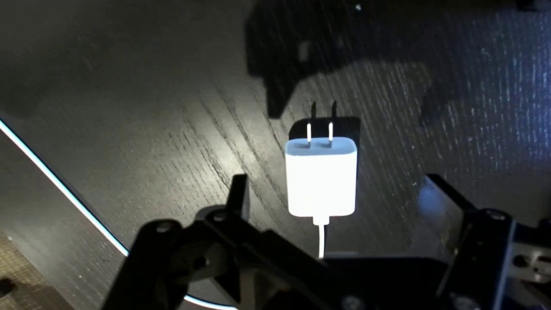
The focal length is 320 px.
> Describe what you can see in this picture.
A white charger plug with two metal prongs and a white cable lies on a dark wood-grain surface. Black gripper parts reach in from the bottom of the view, and a thin white cord runs along the left side. Light falls on the middle of the surface, with dark shadows above.
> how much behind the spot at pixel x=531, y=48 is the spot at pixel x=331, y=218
5.5 centimeters.
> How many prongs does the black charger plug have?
It has two prongs, but the plug is white.
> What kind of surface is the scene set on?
It is a dark surface with a visible wood grain.
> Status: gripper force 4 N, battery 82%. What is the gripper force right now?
4 N
